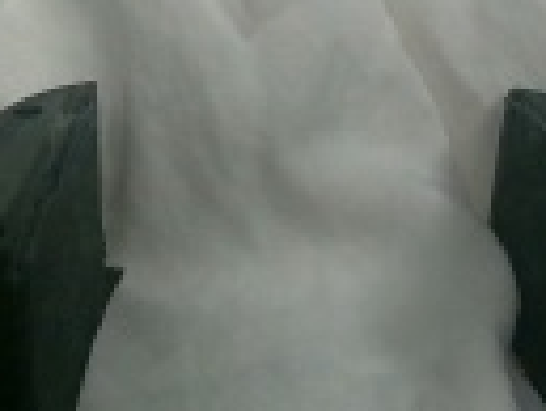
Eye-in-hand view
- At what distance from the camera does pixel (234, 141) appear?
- Roughly 101 mm.
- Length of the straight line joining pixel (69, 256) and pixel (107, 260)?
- Straight line: 14 mm.
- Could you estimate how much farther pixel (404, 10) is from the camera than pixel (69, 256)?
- 31 mm more distance.
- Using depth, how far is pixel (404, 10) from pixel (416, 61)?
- approx 8 mm
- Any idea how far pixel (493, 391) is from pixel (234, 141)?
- Roughly 37 mm in a straight line.
